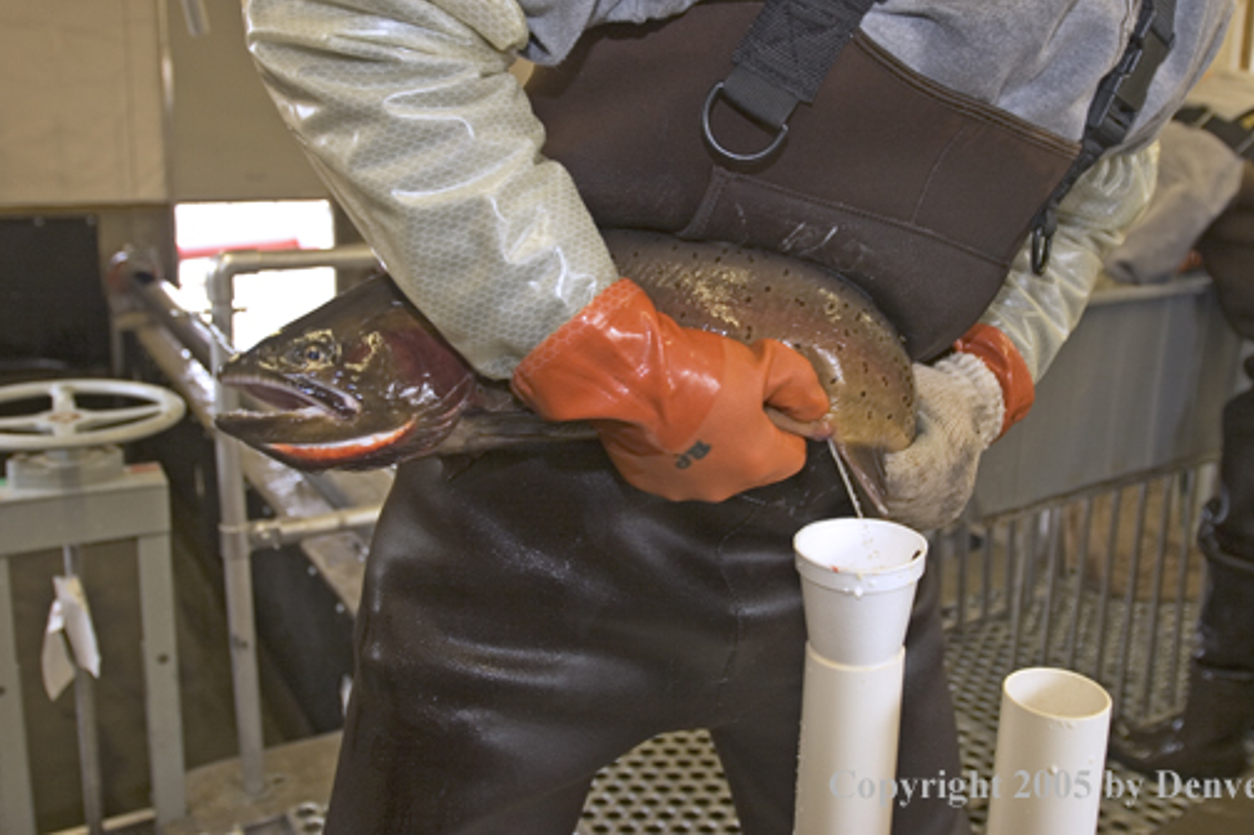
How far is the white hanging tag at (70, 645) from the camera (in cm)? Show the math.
Endpoints: (58, 575), (58, 697)
Real size: about 20.9 cm
Apparent size = 697 - 575 = 122 px
Focal length: about 1040 px
Depth = focal length * real size / apparent size = 1040 * 20.9 / 122 = 178.2 cm
